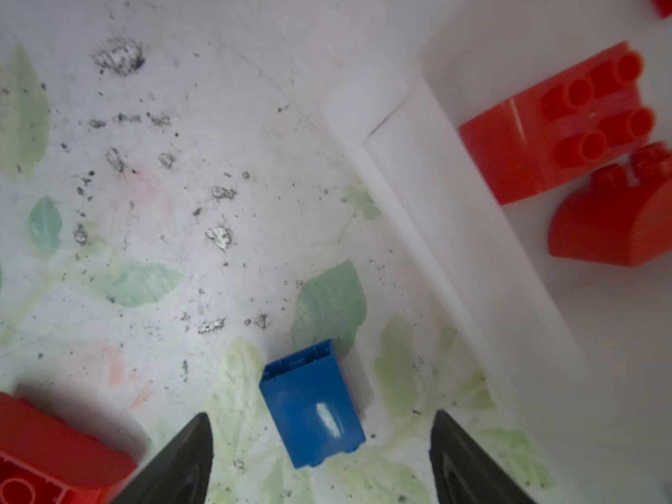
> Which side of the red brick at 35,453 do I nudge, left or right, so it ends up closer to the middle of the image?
Left
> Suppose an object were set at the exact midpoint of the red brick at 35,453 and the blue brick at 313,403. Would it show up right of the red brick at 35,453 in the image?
Yes
